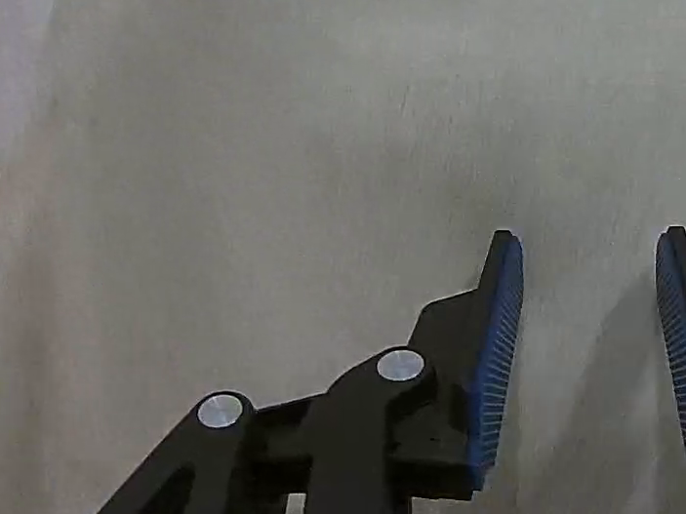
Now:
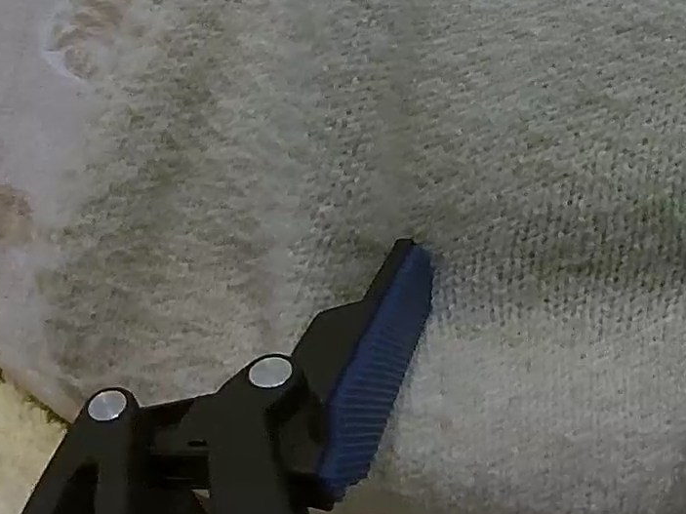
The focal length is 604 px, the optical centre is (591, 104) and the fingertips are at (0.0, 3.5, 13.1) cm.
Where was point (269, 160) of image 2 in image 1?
[101, 378]
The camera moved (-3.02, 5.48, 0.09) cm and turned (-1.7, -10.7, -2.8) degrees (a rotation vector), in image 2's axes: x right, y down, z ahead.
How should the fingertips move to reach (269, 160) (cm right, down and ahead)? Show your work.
Match in image 1: (101, 378)
Lens distortion: too large to triangulate
Depth by eye ≈ 11.9 cm
Right of the camera ≈ -7.1 cm
Down from the camera ≈ 1.2 cm
From the fingertips = (right, down, depth) - fingertips = (-7.1, 1.2, 11.9) - (0.0, 3.5, 13.1) = (-7.1, -2.3, -1.2) cm
Between the fingers? no
